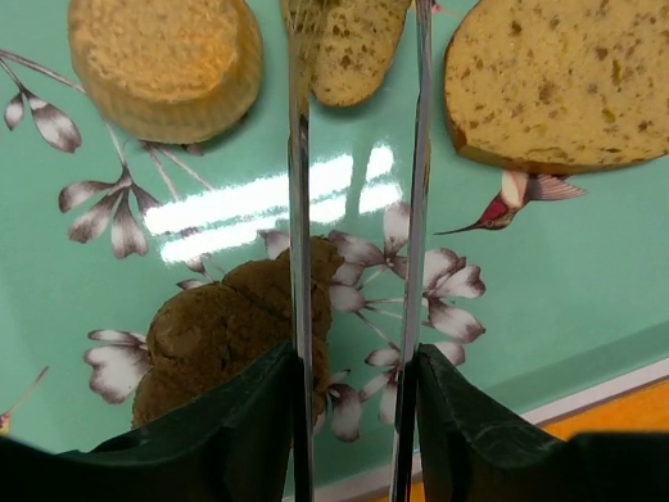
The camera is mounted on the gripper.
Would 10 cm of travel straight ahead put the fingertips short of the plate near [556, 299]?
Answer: Nope
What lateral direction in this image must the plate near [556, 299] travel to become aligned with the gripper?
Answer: Left
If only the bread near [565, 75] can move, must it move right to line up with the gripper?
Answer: Nope
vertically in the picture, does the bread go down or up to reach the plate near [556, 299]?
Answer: Down
